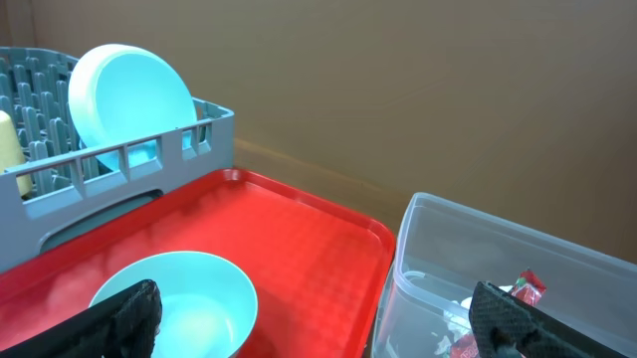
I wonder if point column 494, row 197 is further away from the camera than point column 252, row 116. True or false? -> false
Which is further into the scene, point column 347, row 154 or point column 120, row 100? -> point column 347, row 154
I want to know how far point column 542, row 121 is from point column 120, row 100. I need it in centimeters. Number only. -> 60.3
